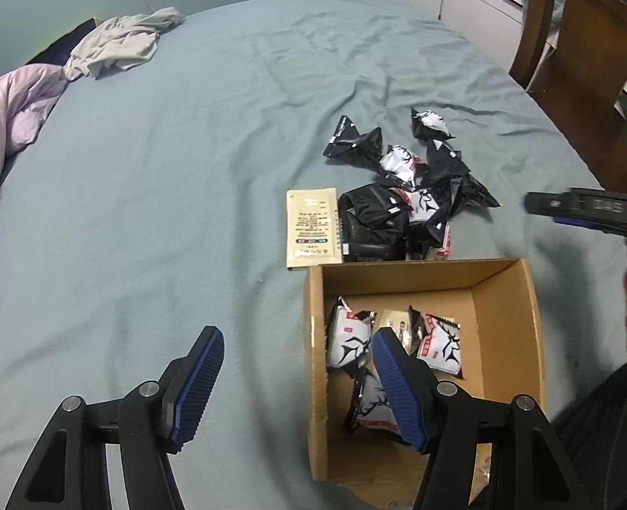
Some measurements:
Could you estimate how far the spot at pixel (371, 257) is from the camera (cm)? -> 23.9
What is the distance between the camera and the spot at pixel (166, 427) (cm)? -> 5.9
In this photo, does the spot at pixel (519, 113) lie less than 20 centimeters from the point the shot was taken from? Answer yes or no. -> No
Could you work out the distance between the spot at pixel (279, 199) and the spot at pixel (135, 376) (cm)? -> 21.8
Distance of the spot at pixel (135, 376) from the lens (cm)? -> 20.2
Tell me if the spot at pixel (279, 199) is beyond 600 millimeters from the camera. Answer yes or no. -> No
